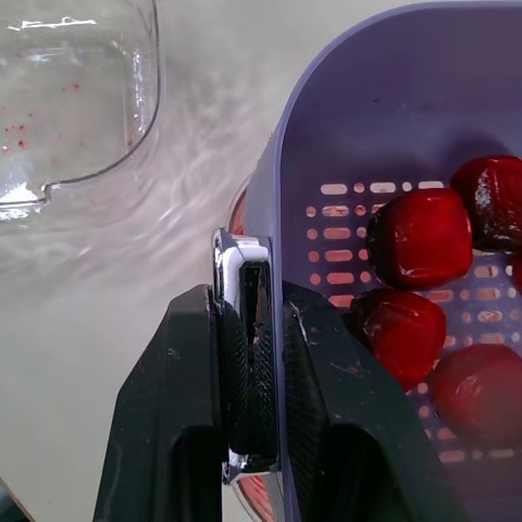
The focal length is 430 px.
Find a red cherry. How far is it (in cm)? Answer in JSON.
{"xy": [418, 236], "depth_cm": 12.0}
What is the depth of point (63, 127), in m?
0.260
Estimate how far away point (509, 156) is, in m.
0.127
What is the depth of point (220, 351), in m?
0.079
